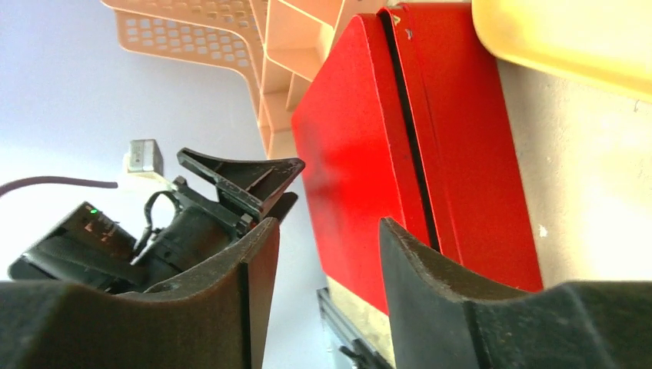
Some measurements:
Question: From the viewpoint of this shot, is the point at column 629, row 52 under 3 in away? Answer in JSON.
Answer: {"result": false}

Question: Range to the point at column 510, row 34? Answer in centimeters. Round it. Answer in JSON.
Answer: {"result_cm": 18}

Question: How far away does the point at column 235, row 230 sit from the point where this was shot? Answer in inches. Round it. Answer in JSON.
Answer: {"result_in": 12}

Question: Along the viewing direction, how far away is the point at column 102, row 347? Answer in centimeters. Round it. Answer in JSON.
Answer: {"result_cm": 4}

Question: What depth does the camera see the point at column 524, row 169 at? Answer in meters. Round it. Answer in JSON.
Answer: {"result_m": 0.20}

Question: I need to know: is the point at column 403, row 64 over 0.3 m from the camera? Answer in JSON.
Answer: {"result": false}

